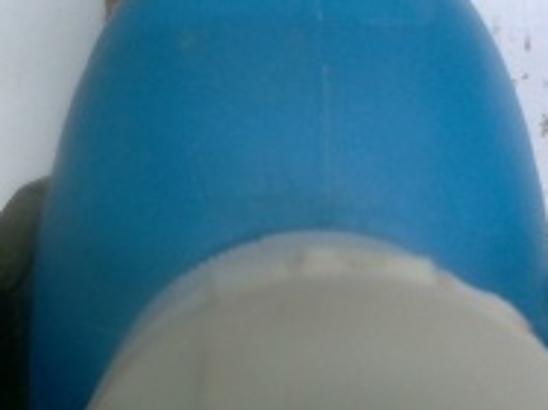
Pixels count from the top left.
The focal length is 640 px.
**Question:** Based on this photo, what's the distance between the spot at pixel [27, 139] and the spot at pixel [80, 267]? Give it in cm. Round it. Just the number.
**Answer:** 41

**Question:** What's the range from the camera to the spot at pixel [546, 13]? Give it in cm. Round it. Just the number.
**Answer:** 47

**Question:** distance the spot at pixel [250, 144] and the spot at pixel [24, 147]
Give it in cm. Round it. Just the number.
**Answer:** 42

